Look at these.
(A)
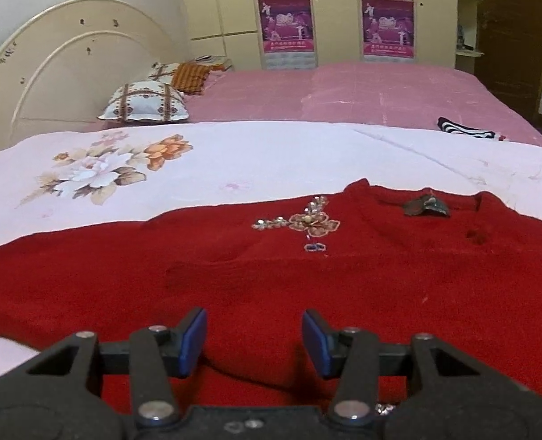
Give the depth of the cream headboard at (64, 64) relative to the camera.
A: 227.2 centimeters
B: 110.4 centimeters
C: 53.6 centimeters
B: 110.4 centimeters
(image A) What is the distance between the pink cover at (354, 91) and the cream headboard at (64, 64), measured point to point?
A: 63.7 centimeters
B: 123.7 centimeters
B: 123.7 centimeters
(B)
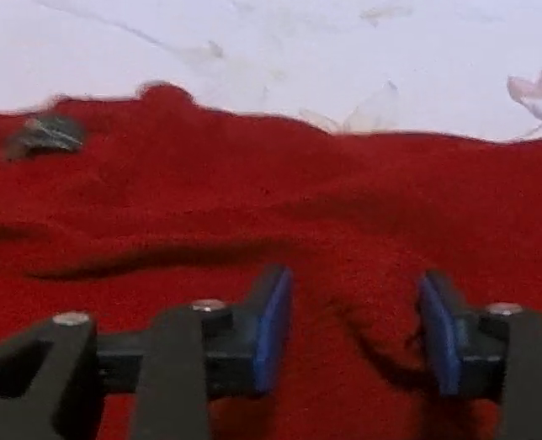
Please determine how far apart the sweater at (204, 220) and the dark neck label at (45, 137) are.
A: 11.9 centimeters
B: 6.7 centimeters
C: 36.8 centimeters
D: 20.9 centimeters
A: 11.9 centimeters
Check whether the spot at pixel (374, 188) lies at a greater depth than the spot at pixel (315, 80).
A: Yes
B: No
B: No
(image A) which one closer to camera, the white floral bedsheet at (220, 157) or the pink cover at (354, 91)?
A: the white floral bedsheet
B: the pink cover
A: the white floral bedsheet
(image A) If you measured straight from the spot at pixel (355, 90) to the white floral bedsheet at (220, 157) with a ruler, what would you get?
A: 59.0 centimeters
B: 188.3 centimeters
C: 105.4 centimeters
C: 105.4 centimeters
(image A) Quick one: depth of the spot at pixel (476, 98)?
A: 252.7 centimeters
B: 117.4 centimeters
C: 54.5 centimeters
B: 117.4 centimeters
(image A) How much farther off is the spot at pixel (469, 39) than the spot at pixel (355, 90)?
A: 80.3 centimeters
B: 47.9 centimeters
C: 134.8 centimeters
A: 80.3 centimeters
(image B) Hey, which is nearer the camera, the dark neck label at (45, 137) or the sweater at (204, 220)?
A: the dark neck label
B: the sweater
B: the sweater
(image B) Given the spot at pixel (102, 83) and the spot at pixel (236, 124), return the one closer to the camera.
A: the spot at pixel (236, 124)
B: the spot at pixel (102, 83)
A: the spot at pixel (236, 124)
